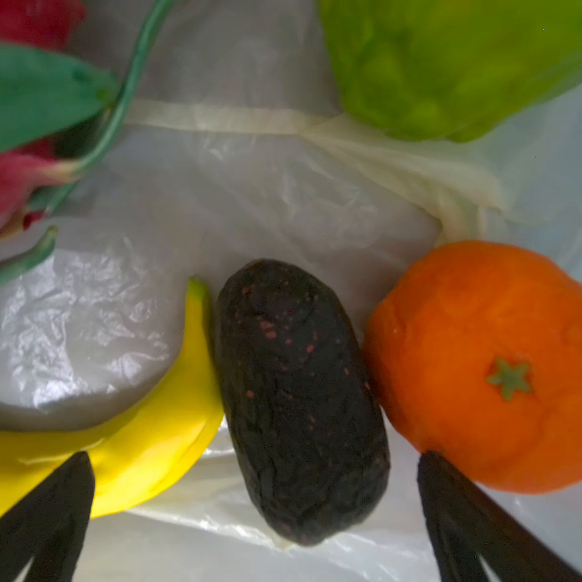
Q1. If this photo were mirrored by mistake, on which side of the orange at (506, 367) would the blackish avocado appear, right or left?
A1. right

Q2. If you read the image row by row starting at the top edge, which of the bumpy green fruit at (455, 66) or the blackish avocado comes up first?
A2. the bumpy green fruit

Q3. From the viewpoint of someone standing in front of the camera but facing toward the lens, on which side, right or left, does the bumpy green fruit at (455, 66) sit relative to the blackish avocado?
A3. left

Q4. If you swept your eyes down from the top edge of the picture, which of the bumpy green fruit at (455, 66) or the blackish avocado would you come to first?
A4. the bumpy green fruit

